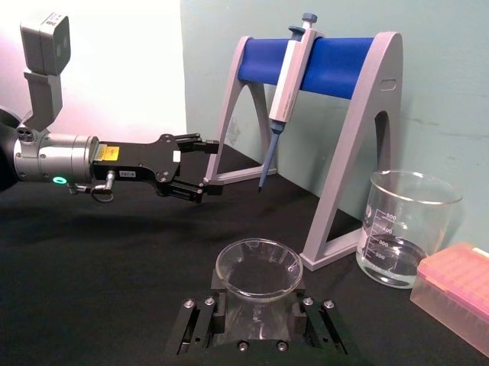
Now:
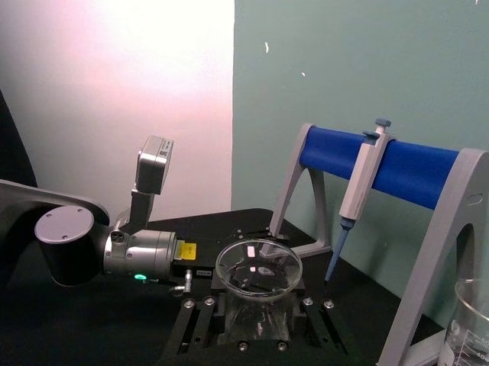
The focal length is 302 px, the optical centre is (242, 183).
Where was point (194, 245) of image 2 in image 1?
[117, 148]
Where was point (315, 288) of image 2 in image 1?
[255, 202]
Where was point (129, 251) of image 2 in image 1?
[42, 151]
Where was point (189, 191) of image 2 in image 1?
[142, 129]
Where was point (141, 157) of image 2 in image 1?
[22, 26]
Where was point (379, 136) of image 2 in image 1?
[304, 30]
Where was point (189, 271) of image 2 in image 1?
[111, 172]
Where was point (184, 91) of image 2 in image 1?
[126, 18]
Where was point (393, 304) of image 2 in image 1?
hidden
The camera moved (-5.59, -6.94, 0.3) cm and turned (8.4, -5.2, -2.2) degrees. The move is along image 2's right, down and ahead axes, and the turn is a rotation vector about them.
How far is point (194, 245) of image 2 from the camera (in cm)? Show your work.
In image 1: (117, 148)
Lens distortion: small
Corrected for the turn = (117, 148) rotated by (-8.4, 5.2, 2.2) degrees = (149, 189)
Disparity in y = 189 - 245 = -56 px
Pixels from centre = 189 - 183 = 6 px
Depth = (focal length * move down - pixels from centre * move ahead) / disparity = (302 * (-6.94) - 6 * 0.3) / (-56) = (-2095.88 - 1.8) / (-56) = -2097.68 / (-56) = 37.5 cm
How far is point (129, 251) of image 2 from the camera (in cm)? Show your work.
In image 1: (42, 151)
Lens distortion: small
Corrected for the turn = (42, 151) rotated by (-8.4, 5.2, 2.2) degrees = (81, 189)
Disparity in y = 189 - 251 = -62 px
Pixels from centre = 189 - 183 = 6 px
Depth = (focal length * move down - pixels from centre * move ahead) / disparity = (302 * (-6.94) - 6 * 0.3) / (-62) = (-2095.88 - 1.8) / (-62) = -2097.68 / (-62) = 33.8 cm
